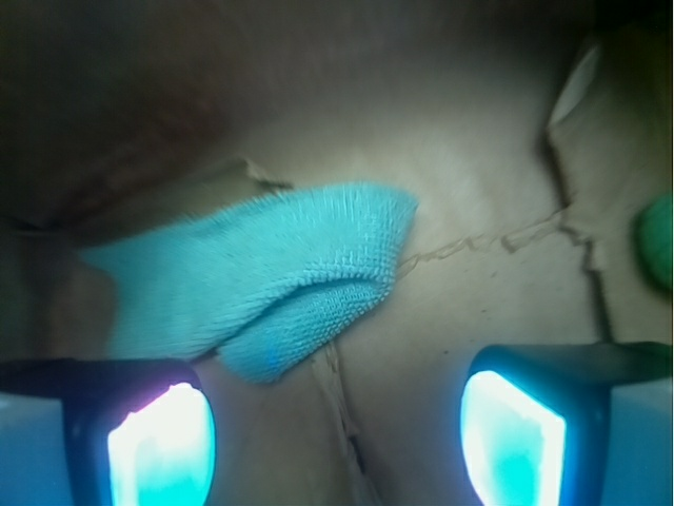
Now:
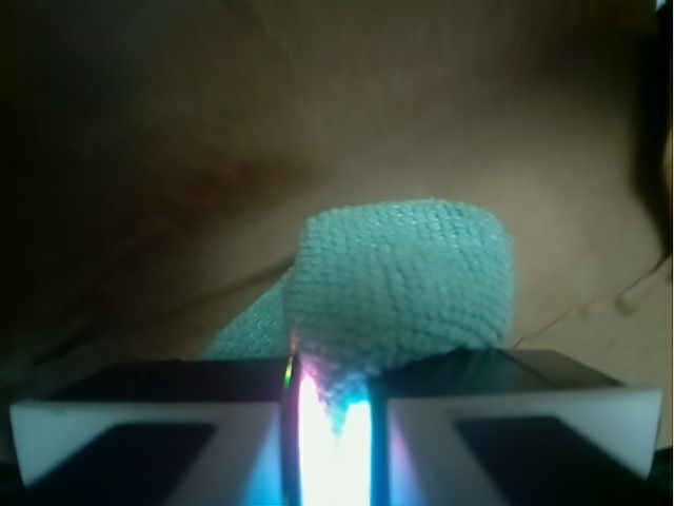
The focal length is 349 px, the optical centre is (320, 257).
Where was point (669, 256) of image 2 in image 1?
[562, 209]
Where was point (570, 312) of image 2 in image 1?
[462, 244]
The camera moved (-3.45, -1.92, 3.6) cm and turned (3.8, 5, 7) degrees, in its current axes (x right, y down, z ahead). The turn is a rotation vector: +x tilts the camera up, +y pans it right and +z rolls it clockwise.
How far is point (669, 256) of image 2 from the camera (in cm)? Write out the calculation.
Same point in image 1: (562, 209)
Lens distortion: too large to triangulate
Depth by eye ≈ 10.1 cm
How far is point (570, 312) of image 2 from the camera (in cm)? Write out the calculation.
Same point in image 1: (462, 244)
Lens distortion: too large to triangulate
Depth by eye ≈ 10.3 cm
